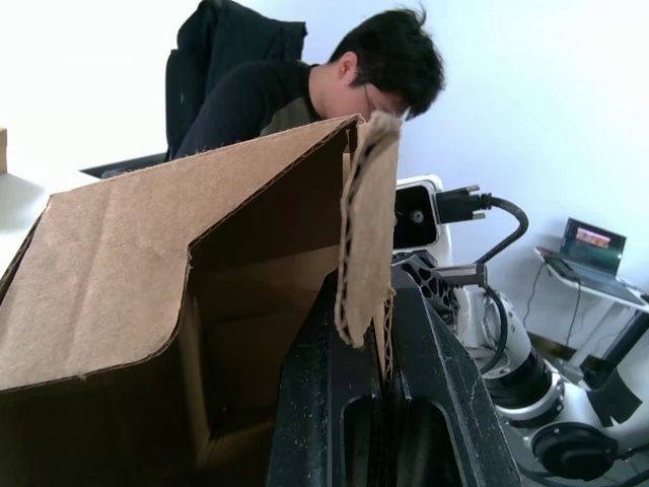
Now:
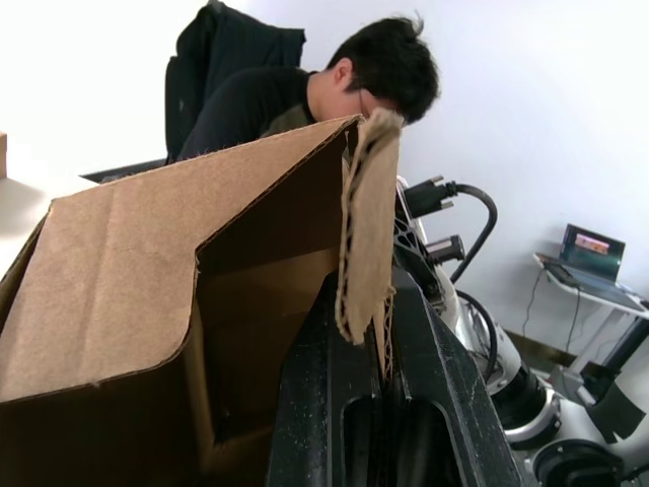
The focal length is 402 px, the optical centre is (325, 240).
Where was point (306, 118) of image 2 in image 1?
[308, 112]
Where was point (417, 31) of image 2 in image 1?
[420, 22]
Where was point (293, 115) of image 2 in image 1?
[295, 108]
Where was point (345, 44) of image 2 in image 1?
[348, 36]
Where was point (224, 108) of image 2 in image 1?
[226, 101]
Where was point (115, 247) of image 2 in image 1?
moved
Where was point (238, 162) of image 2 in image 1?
moved
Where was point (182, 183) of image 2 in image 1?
moved
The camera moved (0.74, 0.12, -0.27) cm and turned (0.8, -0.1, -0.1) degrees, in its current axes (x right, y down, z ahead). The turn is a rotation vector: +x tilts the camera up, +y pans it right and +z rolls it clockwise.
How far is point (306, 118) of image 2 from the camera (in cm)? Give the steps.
Same point in image 1: (308, 112)
Lens distortion: small
Without the rotation = (308, 112) rotated by (-0.8, 0.1, 0.1) degrees = (309, 118)
Shift in x = 309 − 306 = 3 px, too small to triangulate
Estimated depth ≈ 90.3 cm
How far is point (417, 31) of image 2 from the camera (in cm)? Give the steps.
Same point in image 1: (420, 22)
Lens distortion: small
Without the rotation = (420, 22) rotated by (-0.8, 0.1, 0.1) degrees = (420, 29)
Shift in x = 420 − 417 = 3 px, too small to triangulate
Estimated depth ≈ 84.0 cm
